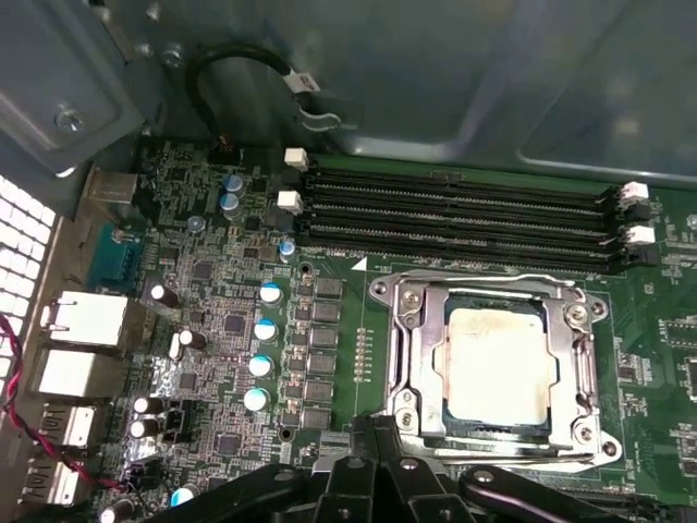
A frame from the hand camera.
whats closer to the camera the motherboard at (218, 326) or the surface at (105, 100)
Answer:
the surface at (105, 100)
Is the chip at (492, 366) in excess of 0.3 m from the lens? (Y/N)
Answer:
N
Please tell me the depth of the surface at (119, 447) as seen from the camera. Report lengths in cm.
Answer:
16.1 cm
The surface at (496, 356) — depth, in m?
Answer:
0.170 m
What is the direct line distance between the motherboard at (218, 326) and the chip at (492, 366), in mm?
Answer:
111 mm
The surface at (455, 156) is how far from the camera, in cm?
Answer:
20.0 cm
